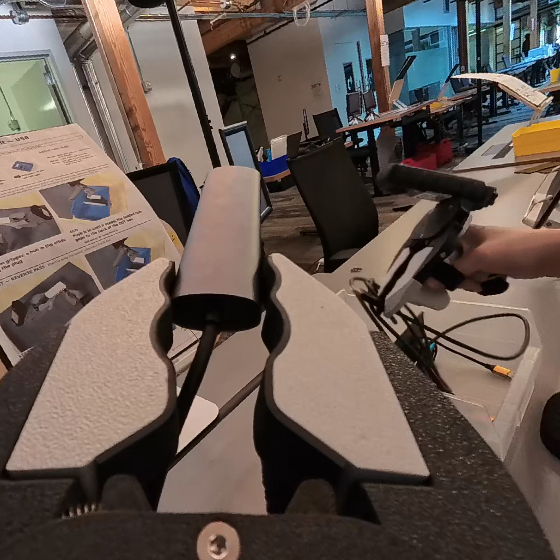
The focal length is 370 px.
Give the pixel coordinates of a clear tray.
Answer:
(509,384)

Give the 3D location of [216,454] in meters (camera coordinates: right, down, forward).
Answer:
(-0.100, 0.260, 0.536)

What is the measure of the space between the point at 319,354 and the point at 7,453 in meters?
0.065

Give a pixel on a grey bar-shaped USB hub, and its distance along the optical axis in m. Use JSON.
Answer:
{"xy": [220, 240], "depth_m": 0.128}

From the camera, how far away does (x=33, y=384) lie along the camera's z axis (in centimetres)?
6.9

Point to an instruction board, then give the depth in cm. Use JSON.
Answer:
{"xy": [29, 230], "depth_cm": 44.8}

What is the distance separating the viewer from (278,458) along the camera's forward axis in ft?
0.237

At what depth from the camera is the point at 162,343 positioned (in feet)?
0.317

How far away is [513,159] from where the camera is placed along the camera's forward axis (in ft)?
6.257

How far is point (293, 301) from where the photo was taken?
0.105m

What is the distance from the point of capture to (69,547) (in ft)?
0.145

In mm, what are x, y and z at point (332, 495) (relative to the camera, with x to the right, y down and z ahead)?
(7, 34, 60)

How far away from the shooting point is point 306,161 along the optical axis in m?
1.612

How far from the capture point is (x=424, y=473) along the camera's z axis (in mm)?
67
